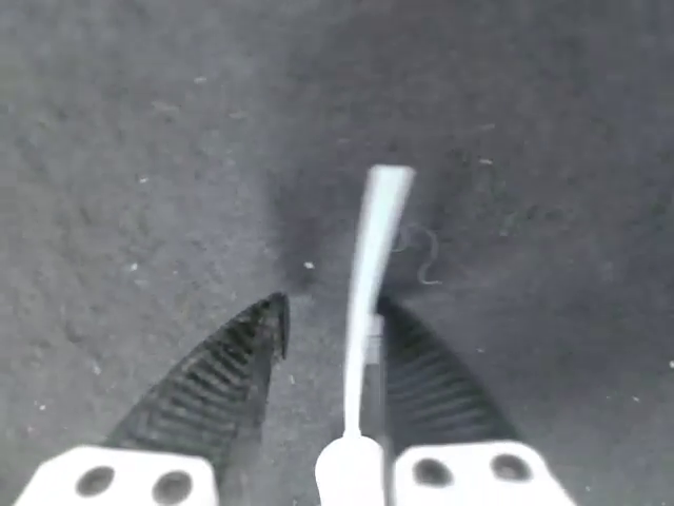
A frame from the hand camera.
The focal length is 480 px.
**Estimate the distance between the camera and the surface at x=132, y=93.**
0.109 metres

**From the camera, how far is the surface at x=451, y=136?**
0.109 metres

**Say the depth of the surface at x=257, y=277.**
0.129 metres

